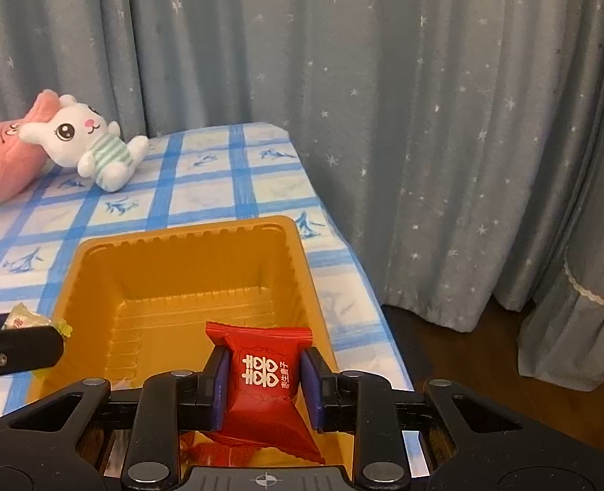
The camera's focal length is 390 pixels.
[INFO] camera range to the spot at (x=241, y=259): 382 mm
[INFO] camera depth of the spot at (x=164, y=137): 731 mm
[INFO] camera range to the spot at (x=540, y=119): 841 mm
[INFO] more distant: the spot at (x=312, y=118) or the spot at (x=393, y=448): The spot at (x=312, y=118)
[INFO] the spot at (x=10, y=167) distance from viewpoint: 500 mm
